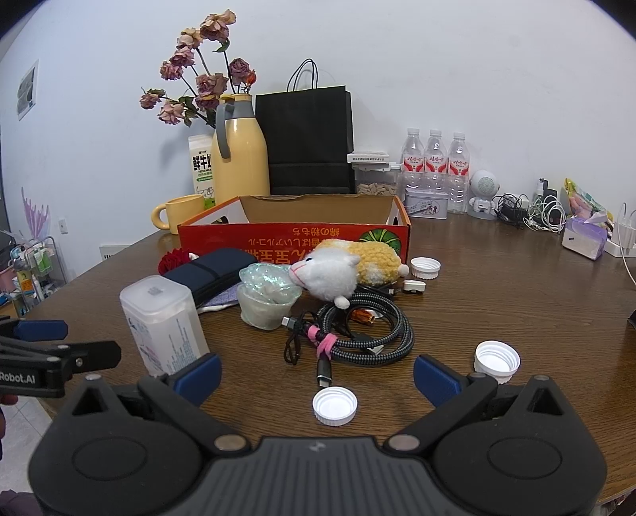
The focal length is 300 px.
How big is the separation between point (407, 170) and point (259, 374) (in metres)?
0.67

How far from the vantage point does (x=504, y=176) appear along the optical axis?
2.241 ft

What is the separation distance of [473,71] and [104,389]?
93.6 centimetres

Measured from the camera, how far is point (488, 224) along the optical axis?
636mm

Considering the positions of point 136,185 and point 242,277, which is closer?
point 242,277

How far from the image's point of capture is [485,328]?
0.878 ft

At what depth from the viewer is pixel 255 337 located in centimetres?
27.5

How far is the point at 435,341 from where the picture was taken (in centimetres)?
25.6

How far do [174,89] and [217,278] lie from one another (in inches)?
35.52

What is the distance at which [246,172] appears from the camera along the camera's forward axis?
2.023 ft

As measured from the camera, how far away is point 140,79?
0.76 meters

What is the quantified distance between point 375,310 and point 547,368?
0.18m

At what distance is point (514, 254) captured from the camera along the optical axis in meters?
0.45

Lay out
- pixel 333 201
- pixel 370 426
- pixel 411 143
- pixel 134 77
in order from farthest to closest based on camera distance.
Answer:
pixel 134 77 > pixel 411 143 > pixel 333 201 > pixel 370 426

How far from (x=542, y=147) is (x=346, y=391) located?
2.907 ft

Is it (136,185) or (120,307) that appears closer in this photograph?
(120,307)

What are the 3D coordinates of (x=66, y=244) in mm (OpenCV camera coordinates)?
(-1487, -244, 1251)

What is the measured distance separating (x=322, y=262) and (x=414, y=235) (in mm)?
344

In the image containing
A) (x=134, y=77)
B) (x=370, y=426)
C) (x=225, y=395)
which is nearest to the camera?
(x=370, y=426)

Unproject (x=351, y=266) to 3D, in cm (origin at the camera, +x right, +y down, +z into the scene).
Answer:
(2.9, -1.8, 26.6)

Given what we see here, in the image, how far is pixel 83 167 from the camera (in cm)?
99.1

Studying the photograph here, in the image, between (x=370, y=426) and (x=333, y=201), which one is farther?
(x=333, y=201)

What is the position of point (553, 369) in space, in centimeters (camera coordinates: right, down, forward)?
(21.5, 7.7, 20.1)
